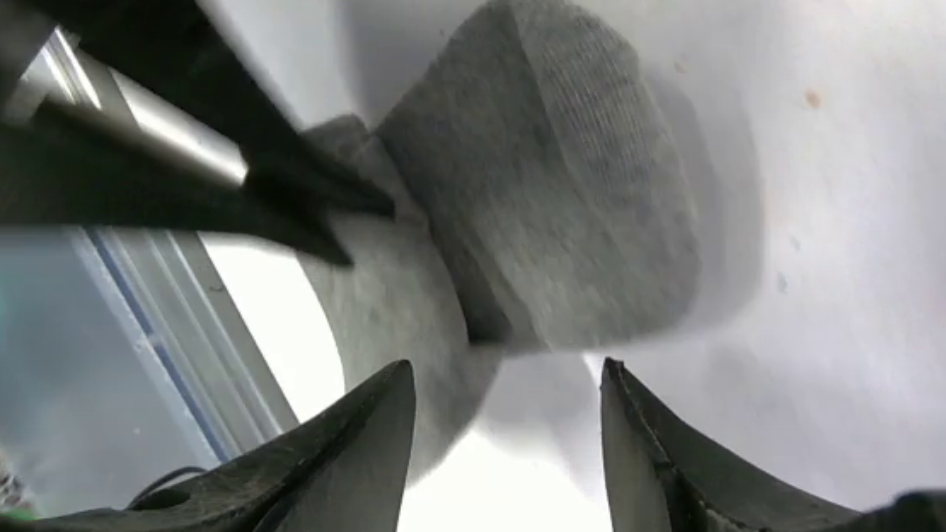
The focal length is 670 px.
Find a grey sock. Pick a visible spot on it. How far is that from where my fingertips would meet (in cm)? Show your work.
Where the fingertips would meet: pixel (504, 378), depth ≈ 14.9 cm
Grey sock: pixel (532, 149), depth ≈ 14.8 cm
Ahead = object depth − fingertip depth = 14.8 − 14.9 = -0.1 cm
Right of the fingertips ≈ 0.6 cm
Down from the fingertips ≈ -5.1 cm
Straight-line distance = √(ahead² + right² + down²) = √((-0.1)² + 0.6² + (-5.1)²) = 5.1 cm
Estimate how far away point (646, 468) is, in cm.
9.0
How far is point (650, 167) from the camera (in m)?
0.127
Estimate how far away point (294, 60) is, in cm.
19.9
